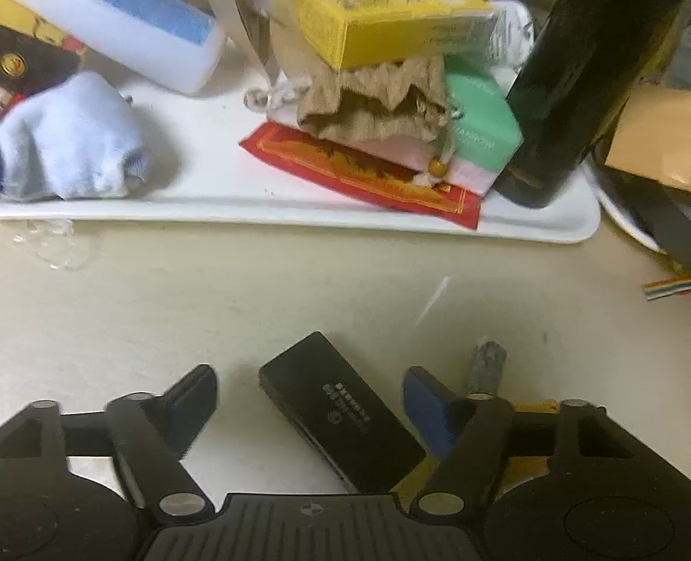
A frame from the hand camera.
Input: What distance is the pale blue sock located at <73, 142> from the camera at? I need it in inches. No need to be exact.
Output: It's roughly 7 in from the lens.
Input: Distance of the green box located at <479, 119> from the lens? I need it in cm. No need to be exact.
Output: That's 21 cm.
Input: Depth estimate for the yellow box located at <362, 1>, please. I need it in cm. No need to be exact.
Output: It's roughly 17 cm from the lens.
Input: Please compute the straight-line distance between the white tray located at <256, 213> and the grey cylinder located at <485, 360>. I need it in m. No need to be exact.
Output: They're about 0.13 m apart.
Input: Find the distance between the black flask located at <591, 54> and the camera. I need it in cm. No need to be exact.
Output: Somewhere near 18 cm.
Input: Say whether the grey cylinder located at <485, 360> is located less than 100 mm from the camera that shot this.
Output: No.
